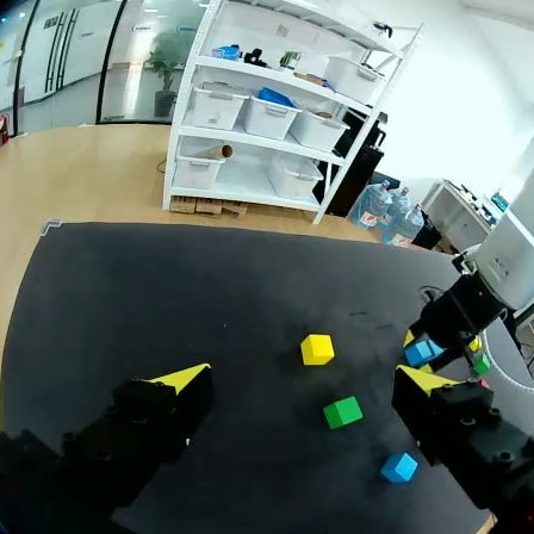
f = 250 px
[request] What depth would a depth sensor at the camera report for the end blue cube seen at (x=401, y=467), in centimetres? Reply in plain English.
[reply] The depth is 22.2 centimetres.
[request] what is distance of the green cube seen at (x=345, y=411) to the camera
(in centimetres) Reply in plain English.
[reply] 25.4 centimetres from the camera.
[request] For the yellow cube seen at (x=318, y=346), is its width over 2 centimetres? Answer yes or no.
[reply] yes
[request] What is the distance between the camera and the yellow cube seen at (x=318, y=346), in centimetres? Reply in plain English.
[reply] Maybe 30.1 centimetres.
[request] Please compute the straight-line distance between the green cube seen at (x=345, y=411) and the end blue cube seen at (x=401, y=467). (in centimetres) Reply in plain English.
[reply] Approximately 11.1 centimetres.
